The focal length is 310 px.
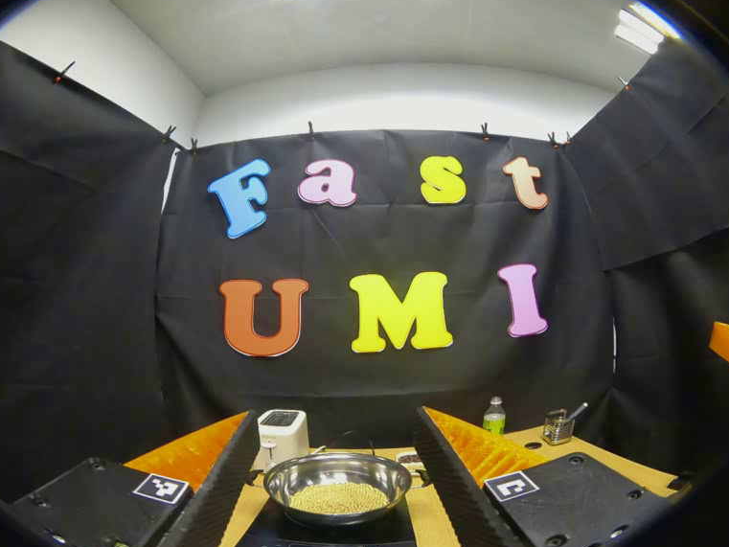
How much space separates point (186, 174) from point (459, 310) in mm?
1273

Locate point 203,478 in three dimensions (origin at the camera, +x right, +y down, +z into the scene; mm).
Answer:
(-53, 78, 70)

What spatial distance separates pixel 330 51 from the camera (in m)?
1.911

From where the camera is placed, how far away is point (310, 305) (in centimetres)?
100.9

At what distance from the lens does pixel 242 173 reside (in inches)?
44.55

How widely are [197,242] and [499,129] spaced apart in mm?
1535

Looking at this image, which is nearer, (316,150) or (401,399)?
(401,399)

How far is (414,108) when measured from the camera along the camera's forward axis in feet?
5.797

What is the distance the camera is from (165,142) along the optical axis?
1036 mm

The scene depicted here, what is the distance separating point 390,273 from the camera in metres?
1.064

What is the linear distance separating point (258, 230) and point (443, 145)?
90.9 centimetres

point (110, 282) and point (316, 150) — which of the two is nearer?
point (110, 282)

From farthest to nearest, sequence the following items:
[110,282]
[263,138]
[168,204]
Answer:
[263,138], [168,204], [110,282]

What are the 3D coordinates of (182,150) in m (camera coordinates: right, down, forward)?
(-0.828, -0.658, 1.130)

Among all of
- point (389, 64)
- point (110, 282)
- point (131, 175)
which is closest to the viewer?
point (110, 282)

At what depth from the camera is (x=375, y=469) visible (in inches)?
18.75

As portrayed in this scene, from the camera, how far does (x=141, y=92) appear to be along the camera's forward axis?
133.3 centimetres

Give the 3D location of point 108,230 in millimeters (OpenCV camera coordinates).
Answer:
(-838, -173, 741)

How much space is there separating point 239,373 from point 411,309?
2.083 ft

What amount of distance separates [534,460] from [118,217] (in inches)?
46.73

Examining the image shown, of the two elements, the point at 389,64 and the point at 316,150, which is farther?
the point at 389,64

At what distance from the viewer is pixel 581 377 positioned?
843 millimetres

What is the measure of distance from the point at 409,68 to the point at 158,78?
78.76 inches
